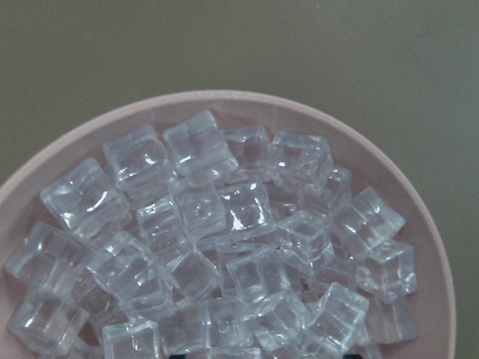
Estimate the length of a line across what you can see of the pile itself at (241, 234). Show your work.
Actual size ≈ 15.3 cm
Endpoints: (29, 234), (395, 234)
Size in pixels = 395 − 29 = 366 px
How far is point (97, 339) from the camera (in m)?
0.17
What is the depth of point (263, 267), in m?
0.17
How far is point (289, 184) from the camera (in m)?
0.16
